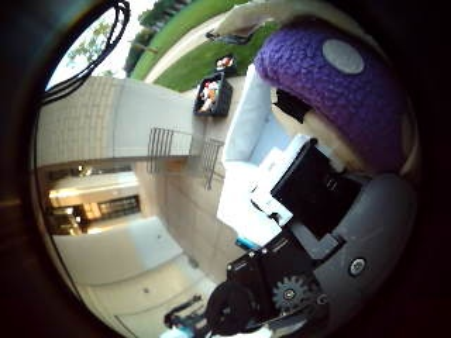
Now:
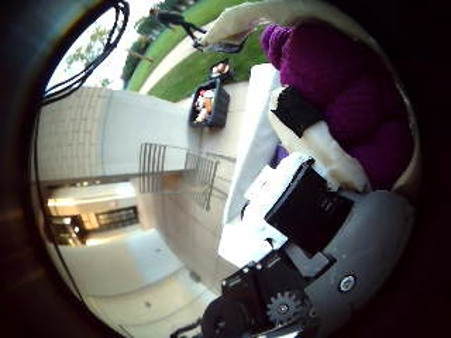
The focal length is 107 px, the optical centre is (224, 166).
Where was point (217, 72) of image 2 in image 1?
[222, 65]
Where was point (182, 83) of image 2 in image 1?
[187, 75]
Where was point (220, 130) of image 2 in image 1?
[223, 119]
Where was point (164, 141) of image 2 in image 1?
[171, 127]
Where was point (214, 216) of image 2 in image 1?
[215, 201]
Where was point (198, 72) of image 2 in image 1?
[202, 65]
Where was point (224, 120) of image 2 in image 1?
[227, 110]
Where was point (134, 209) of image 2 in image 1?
[136, 197]
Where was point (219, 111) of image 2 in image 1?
[222, 102]
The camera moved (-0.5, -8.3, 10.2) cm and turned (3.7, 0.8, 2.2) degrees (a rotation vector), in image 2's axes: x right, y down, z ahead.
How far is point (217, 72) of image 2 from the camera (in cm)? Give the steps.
Match in image 1: (222, 65)
Lens distortion: too large to triangulate
Depth ≈ 118.8 cm
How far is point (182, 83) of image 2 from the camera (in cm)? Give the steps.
Match in image 1: (187, 75)
Lens distortion: too large to triangulate
Depth ≈ 180.5 cm
